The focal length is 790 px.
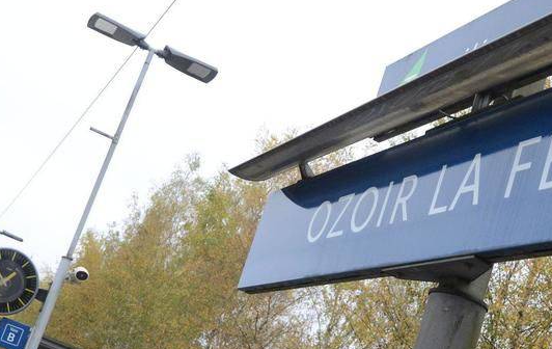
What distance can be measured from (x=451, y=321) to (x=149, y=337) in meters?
26.6

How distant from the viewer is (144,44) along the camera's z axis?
1313 cm

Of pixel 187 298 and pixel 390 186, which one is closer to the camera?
pixel 390 186

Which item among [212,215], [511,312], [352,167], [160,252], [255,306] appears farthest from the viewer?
[160,252]

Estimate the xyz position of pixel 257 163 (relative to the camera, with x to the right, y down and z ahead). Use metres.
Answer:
(-0.06, -0.04, 2.99)

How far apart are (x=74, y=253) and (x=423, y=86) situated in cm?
1123

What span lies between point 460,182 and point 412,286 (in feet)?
45.4

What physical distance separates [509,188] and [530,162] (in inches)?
3.1

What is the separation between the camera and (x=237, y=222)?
915 inches

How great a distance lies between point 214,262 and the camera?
22045 mm

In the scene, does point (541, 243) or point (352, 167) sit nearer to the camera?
point (541, 243)

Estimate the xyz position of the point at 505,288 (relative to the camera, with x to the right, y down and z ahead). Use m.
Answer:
(4.07, 2.01, 13.57)

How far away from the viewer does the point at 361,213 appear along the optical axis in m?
2.42

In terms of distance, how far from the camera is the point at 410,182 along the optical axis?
7.42 ft

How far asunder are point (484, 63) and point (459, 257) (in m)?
0.52

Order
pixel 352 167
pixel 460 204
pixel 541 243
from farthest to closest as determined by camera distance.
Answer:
1. pixel 352 167
2. pixel 460 204
3. pixel 541 243

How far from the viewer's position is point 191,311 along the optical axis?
899 inches

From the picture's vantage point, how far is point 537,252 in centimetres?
174

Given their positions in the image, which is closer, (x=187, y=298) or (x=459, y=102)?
(x=459, y=102)

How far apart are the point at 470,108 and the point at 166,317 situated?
23255mm

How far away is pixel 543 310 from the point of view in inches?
530

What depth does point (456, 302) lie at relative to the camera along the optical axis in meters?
2.04

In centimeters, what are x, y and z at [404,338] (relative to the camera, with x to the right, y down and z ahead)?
(245, 312, 1473)
